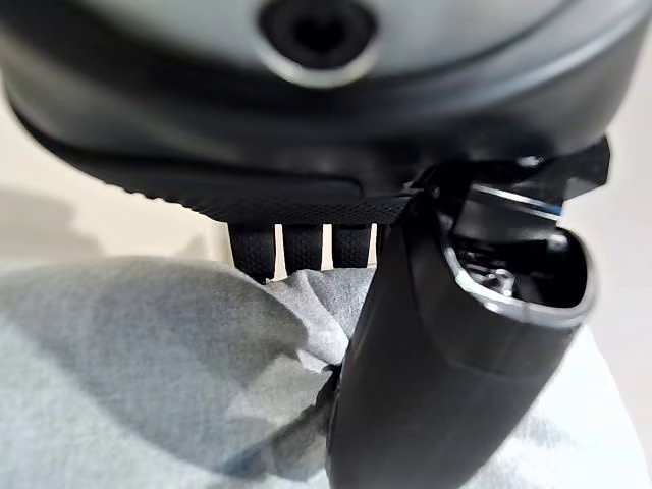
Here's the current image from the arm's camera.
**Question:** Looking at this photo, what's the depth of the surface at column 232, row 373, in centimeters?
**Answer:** I'd say 10.0cm.

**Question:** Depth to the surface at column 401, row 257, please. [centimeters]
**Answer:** I'd estimate 6.4cm.

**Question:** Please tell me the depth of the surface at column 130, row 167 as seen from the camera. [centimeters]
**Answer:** Somewhere near 6.1cm.

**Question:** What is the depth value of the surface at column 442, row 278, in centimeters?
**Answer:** 5.7cm, roughly.

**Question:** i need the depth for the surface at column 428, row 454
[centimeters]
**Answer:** Approximately 7.0cm.

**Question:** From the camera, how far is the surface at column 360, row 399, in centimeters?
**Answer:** It's about 7.6cm away.

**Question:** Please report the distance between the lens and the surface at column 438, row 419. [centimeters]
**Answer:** I'd say 6.5cm.

